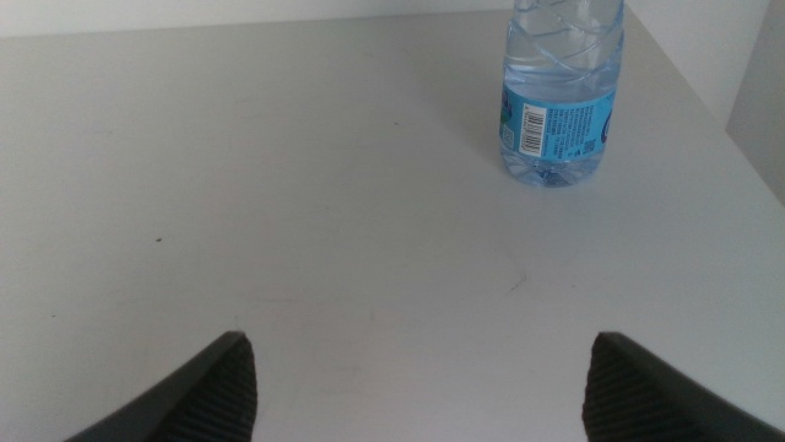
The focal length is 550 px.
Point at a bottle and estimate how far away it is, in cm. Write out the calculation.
Location: (566, 34)
Endpoints: (505, 88), (614, 95)
Apparent span = sqrt((614 - 505)^2 + (95 - 88)^2) = 109 px
True span ≈ 6.0 cm
Depth = focal length * true span / apparent span = 550 * 6.0 / 109 = 30.3 cm
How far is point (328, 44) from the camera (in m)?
0.548
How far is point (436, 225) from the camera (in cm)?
33.1
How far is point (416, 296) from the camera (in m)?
0.289
